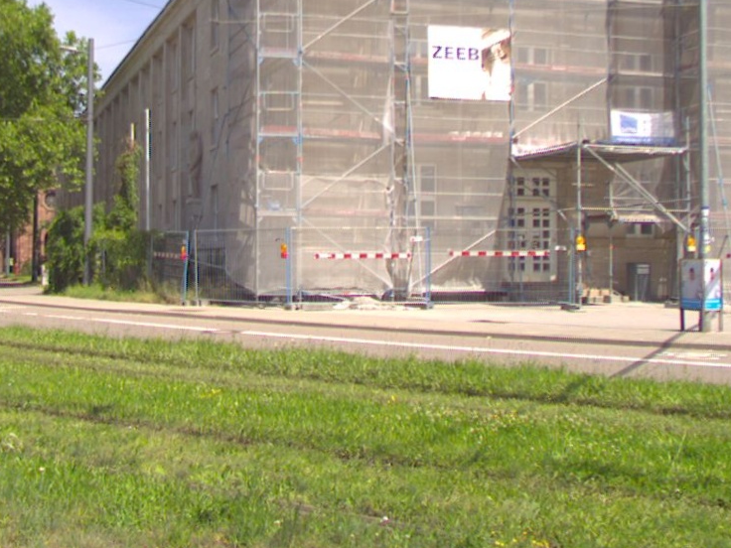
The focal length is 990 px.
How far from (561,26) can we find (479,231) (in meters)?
6.52

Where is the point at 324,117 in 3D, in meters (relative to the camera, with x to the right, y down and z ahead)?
(-1.18, -4.20, 27.51)

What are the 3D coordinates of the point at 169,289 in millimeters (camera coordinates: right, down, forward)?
(-5564, 435, 27685)

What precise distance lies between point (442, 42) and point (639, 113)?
20.0ft

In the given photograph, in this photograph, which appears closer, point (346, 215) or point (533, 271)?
point (346, 215)

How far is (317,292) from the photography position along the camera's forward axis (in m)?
27.4

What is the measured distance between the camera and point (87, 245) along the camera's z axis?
33367 mm

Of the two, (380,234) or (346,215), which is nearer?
(346,215)

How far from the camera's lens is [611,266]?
31078 mm

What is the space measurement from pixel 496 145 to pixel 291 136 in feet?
19.4

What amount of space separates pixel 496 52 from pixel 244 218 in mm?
8166

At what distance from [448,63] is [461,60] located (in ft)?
1.30

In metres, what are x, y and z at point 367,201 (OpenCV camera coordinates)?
(0.00, -1.99, 28.05)

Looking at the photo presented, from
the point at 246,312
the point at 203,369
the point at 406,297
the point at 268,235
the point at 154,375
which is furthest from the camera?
the point at 268,235

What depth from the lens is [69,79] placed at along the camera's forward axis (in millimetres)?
51642

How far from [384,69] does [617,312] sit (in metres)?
8.39

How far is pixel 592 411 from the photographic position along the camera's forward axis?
9386 millimetres

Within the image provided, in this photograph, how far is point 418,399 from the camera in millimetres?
9996

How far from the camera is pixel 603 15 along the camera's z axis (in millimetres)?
30533

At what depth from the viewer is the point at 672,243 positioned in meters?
31.8

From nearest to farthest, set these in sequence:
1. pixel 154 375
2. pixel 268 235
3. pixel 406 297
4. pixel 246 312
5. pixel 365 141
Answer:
1. pixel 154 375
2. pixel 246 312
3. pixel 365 141
4. pixel 406 297
5. pixel 268 235

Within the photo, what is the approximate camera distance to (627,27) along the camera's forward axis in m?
31.3

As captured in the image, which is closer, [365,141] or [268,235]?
[365,141]
